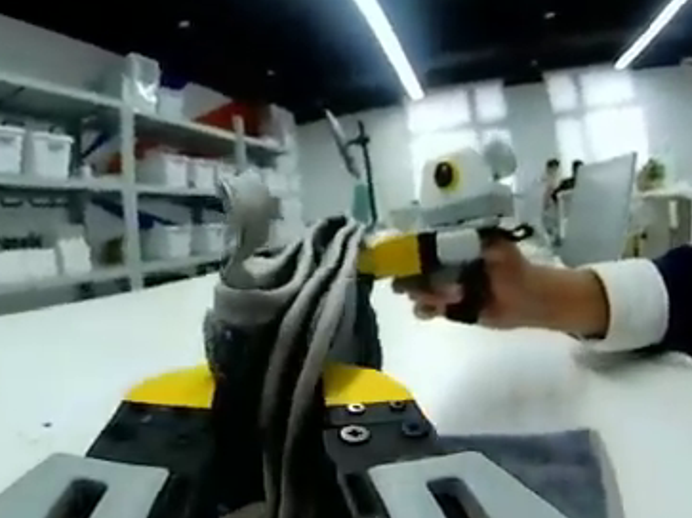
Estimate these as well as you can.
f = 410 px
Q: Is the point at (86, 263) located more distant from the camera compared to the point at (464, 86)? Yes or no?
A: no
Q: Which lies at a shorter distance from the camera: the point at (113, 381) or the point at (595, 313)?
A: the point at (595, 313)
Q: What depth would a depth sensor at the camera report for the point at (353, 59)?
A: 4.74 m
